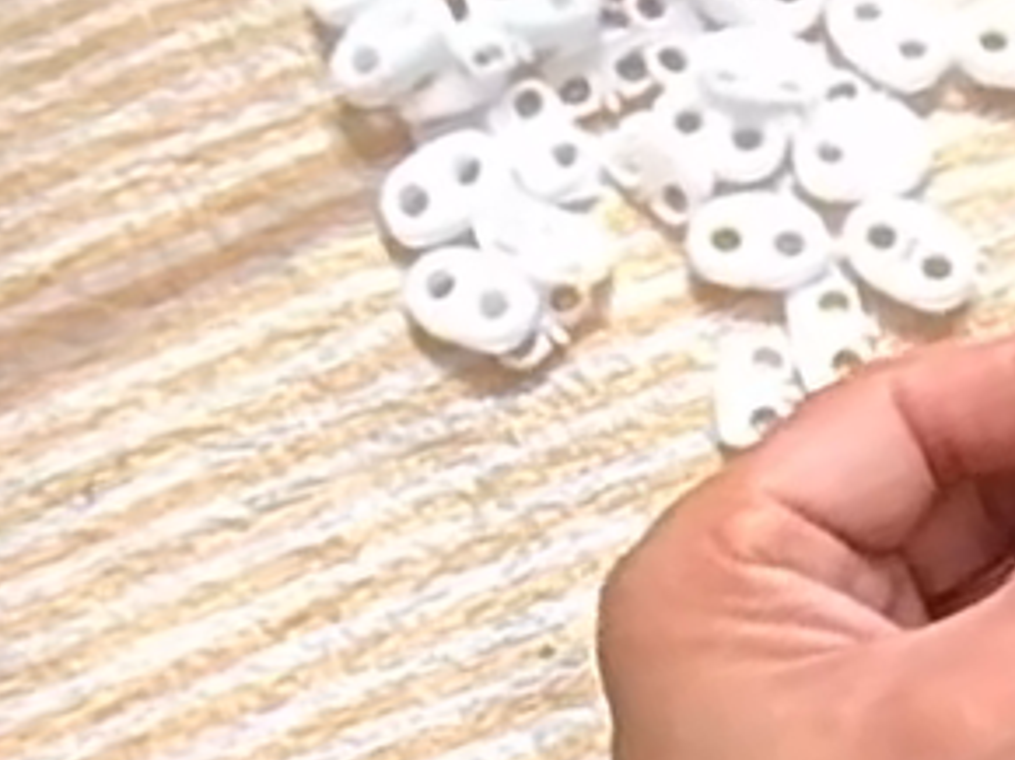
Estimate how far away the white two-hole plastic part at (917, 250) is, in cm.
34.0
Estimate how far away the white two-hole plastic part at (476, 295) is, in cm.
33.9
